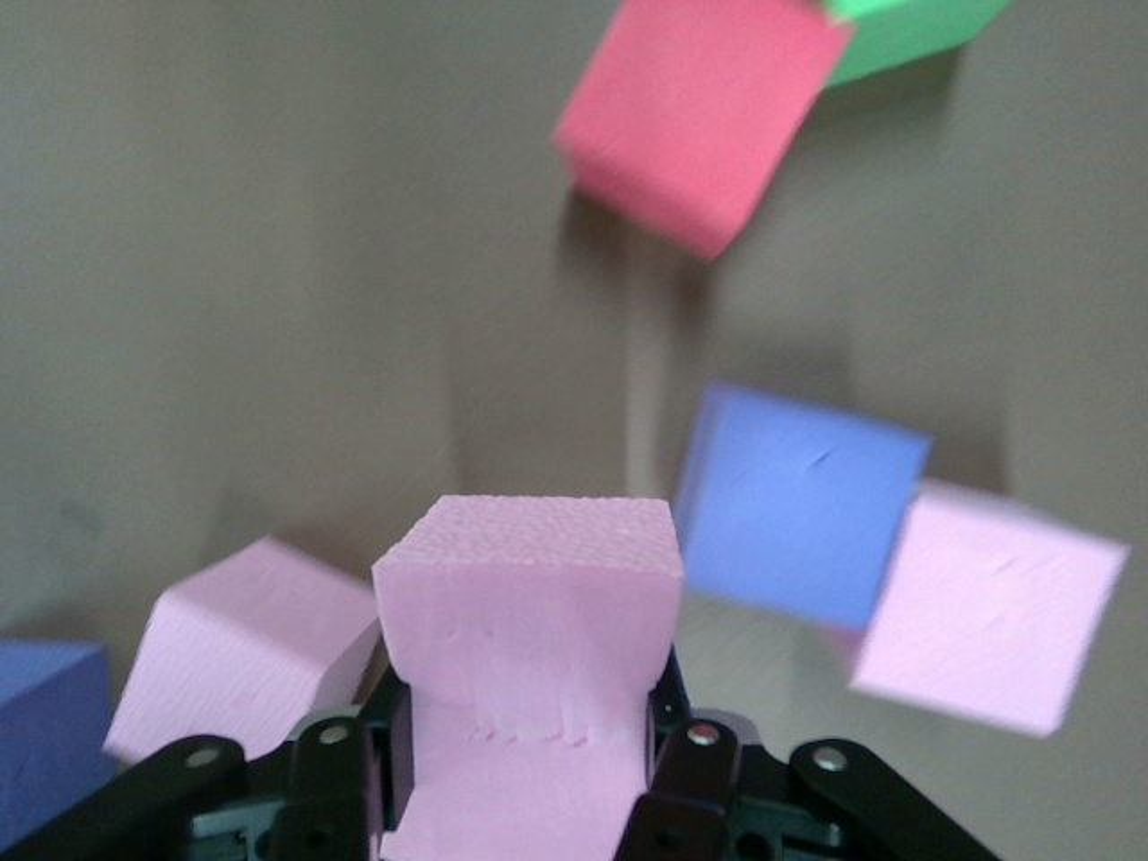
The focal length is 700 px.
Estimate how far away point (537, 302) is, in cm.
26.3
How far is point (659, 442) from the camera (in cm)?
26.6
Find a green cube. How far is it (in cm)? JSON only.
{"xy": [899, 31], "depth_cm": 20.5}
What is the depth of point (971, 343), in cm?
25.1
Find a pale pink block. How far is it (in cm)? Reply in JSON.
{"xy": [994, 600], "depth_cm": 20.3}
